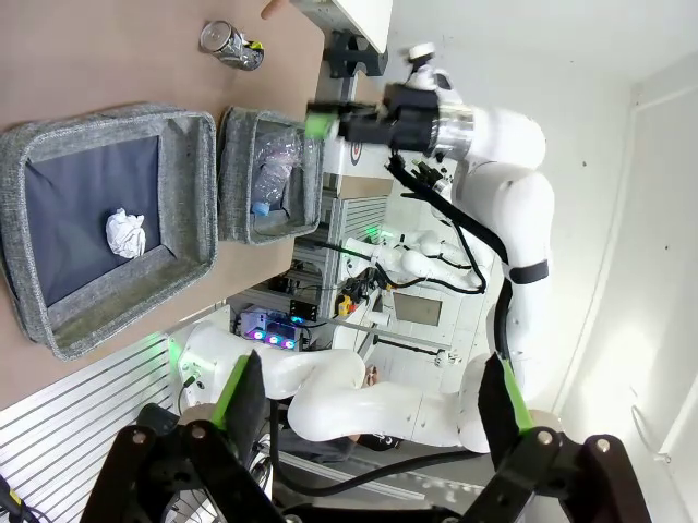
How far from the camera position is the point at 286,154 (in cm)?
63.3

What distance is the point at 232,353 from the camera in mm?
828

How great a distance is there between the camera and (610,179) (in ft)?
9.933

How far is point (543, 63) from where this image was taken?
2951 millimetres

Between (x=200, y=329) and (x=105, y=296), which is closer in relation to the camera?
(x=105, y=296)

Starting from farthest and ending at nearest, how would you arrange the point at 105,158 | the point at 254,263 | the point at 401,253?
the point at 401,253 > the point at 254,263 > the point at 105,158

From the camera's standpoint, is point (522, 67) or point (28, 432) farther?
point (522, 67)

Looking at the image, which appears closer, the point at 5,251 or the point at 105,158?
the point at 5,251

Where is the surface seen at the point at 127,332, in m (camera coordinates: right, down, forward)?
(-0.287, 0.083, 0.463)

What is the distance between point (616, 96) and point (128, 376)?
406.3 cm

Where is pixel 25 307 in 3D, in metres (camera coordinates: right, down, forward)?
(-0.294, 0.035, 0.278)

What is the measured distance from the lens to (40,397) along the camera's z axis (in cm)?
46.5

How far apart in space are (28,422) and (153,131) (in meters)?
0.483

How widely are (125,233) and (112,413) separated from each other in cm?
45.8

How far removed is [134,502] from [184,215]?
453 mm

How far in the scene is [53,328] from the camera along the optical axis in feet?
1.124

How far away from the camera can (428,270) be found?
6.114 feet

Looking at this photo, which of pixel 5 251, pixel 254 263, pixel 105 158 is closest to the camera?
pixel 5 251

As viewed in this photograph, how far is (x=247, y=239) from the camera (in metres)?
0.564

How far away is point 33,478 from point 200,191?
1.824 feet

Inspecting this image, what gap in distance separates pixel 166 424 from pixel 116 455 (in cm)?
78.5

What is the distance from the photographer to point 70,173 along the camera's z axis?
13.01 inches

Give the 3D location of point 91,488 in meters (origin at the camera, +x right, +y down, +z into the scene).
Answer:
(-0.493, 0.424, 0.569)
